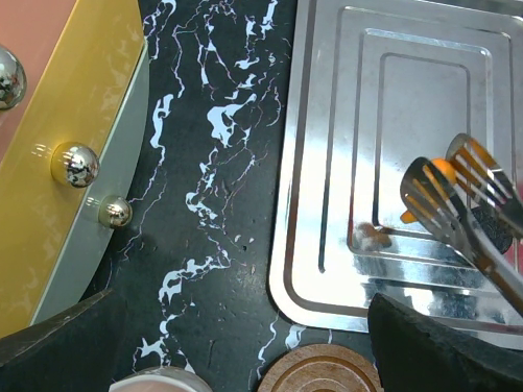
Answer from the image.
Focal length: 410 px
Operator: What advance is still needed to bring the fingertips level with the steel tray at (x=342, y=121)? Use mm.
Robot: 243 mm
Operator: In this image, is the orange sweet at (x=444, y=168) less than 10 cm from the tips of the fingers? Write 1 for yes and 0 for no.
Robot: 0
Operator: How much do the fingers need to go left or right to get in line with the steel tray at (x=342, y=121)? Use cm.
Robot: 8.3 cm to the right
